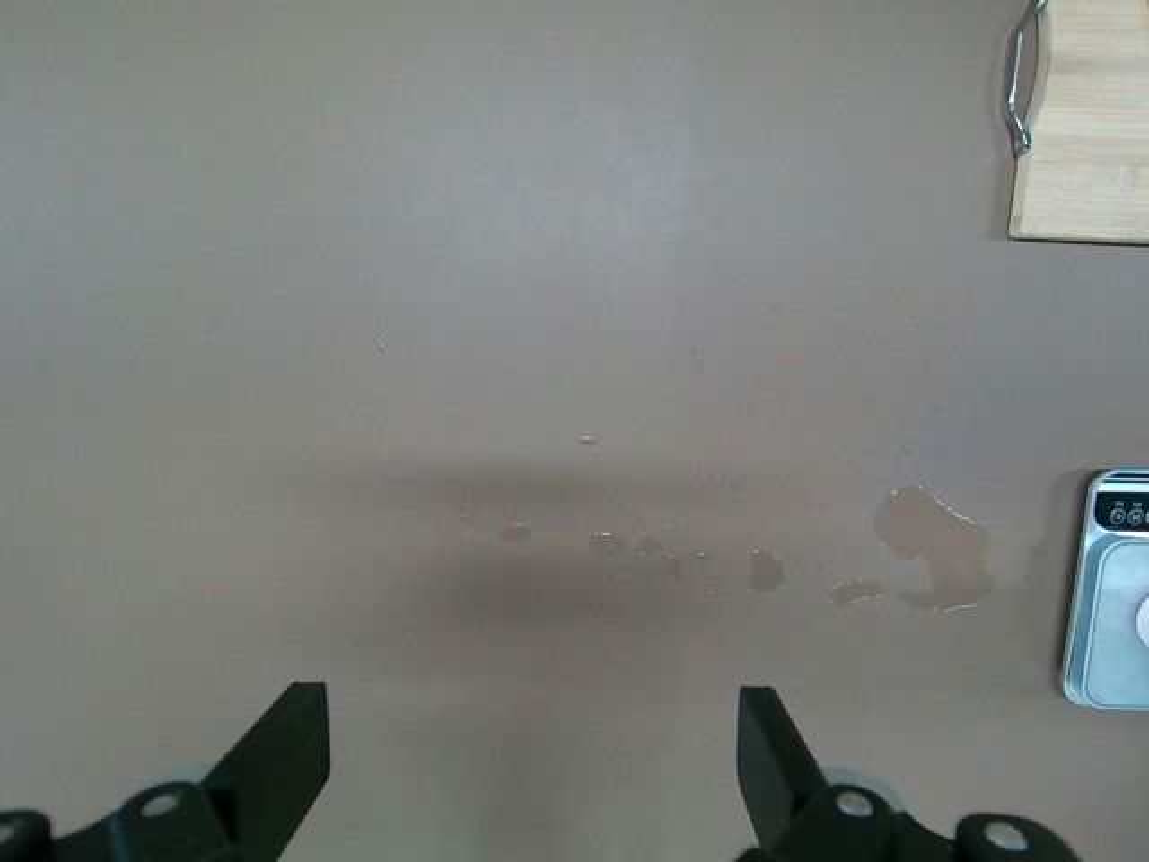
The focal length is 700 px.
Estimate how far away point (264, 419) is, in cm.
55.4
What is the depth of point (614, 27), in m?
0.51
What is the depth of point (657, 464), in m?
0.56
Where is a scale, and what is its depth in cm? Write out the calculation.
Location: (1106, 645)
Opposite edges: (1105, 473), (1105, 708)
Size in the image = 708 - 473 = 235 px
Actual size ~ 19.4 cm
Depth = focal length * actual size / size in the image = 700 * 19.4 / 235 = 57.8 cm
